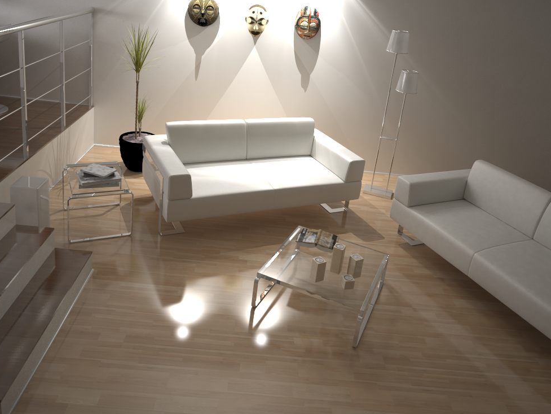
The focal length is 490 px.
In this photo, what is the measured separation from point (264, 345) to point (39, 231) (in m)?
1.62

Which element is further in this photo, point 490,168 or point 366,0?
point 366,0

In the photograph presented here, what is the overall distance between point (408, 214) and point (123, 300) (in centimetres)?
225

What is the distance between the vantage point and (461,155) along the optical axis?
560 centimetres

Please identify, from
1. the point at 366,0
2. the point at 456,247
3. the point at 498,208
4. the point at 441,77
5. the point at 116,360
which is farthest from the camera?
the point at 441,77

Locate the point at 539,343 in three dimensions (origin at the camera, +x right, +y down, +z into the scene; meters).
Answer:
(1.70, 0.86, 3.37)

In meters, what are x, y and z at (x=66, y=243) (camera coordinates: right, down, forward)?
(-1.54, 0.26, 3.72)

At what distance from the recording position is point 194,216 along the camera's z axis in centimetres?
385

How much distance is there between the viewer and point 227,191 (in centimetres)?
392

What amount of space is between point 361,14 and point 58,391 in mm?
4149

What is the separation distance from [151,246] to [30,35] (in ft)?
9.32

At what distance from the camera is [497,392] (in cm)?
295

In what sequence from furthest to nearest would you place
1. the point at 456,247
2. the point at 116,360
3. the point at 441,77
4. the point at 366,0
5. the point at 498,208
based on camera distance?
the point at 441,77, the point at 366,0, the point at 498,208, the point at 456,247, the point at 116,360

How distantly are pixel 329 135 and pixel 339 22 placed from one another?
48.9 inches

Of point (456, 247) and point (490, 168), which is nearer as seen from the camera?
point (456, 247)

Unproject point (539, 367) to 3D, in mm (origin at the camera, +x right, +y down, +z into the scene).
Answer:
(1585, 949, 3166)

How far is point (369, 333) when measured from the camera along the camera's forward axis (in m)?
3.25

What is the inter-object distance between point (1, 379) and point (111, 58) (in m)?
3.53

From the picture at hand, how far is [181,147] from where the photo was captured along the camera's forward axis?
4210 mm

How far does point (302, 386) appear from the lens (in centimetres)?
282

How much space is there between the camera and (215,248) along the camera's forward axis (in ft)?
12.8

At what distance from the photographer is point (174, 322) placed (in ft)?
10.3

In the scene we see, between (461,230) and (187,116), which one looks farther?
(187,116)
